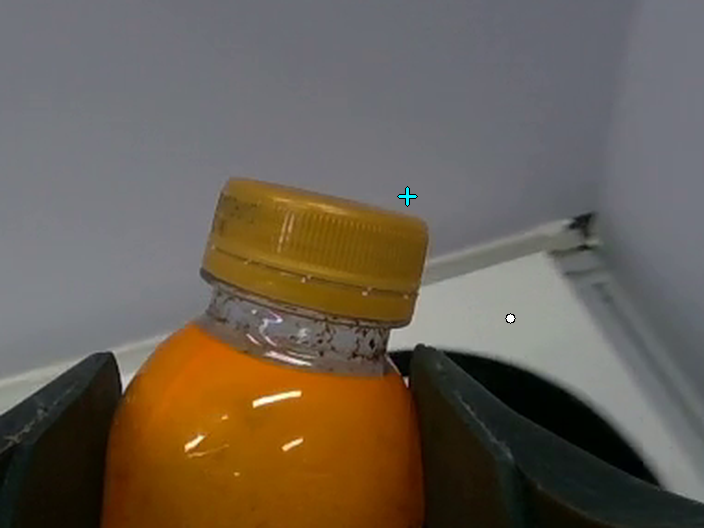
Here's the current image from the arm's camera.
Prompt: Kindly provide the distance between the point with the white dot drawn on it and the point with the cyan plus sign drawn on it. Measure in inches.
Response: They're about 5.7in apart.

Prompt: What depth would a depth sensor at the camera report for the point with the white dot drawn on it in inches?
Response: 25.9in from the camera.

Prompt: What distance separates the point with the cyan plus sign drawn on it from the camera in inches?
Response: Its depth is about 24.7in.

